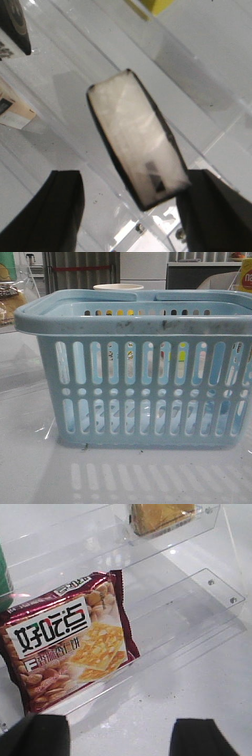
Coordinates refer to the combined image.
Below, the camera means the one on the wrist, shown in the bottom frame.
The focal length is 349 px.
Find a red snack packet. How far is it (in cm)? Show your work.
Location: (68, 639)
Opposite edges: (7, 668), (124, 610)
Size in the image = √((124 - 7)² + (668 - 610)²) = 131 px
True size ≈ 13.7 cm
Distance from the camera = focal length · true size / size in the image = 349 · 13.7 / 131 = 36.5 cm
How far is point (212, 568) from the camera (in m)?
0.560
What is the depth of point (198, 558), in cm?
57.5
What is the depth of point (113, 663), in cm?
40.8
